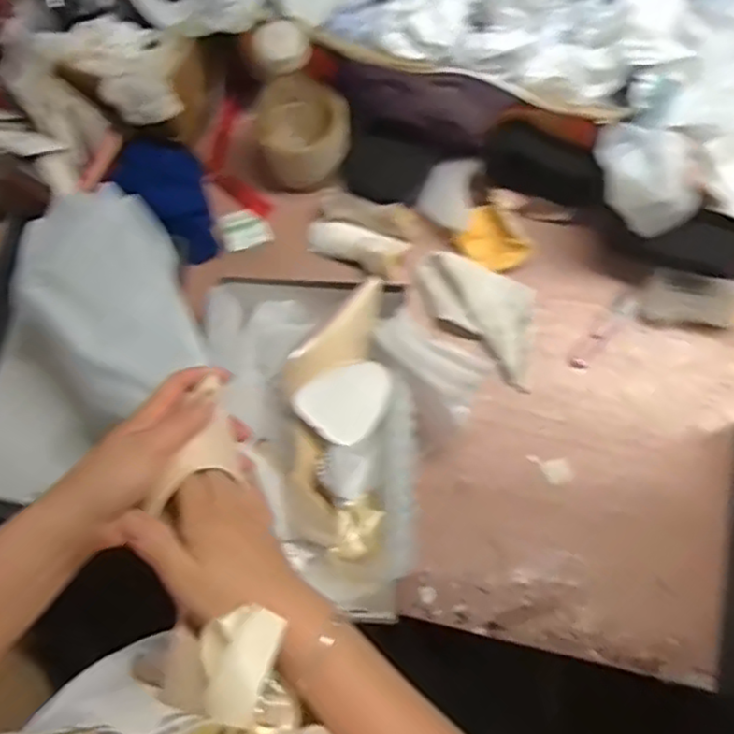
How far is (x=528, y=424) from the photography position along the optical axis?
680 millimetres

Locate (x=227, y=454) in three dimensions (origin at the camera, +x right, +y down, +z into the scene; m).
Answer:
(-0.100, 0.063, 0.486)

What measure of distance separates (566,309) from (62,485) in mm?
509

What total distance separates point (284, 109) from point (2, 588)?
0.509 metres

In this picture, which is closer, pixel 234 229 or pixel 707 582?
pixel 707 582

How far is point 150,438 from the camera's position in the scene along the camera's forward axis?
17.58 inches

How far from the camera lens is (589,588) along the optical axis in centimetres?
63.8

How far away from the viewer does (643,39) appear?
594mm

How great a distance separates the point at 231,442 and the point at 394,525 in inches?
6.21

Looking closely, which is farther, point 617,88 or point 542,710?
point 542,710

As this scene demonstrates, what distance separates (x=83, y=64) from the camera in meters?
0.647

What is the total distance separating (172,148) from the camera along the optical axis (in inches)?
28.71

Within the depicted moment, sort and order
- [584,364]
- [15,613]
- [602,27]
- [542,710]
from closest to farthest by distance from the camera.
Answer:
[15,613] → [602,27] → [584,364] → [542,710]

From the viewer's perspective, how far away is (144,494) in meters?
0.439

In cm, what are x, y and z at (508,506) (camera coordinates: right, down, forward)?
(14.0, 13.8, 66.6)

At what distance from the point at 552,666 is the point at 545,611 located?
1.069 feet

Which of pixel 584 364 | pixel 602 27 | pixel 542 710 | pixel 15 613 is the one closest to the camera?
pixel 15 613

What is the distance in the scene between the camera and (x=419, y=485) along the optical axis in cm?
66.9

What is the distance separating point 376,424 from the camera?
59.7 cm

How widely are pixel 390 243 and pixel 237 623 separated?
452mm

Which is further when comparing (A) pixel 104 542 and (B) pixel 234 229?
(B) pixel 234 229

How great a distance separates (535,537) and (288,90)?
1.667ft

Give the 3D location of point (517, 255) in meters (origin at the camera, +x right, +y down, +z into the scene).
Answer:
(0.154, -0.114, 0.692)
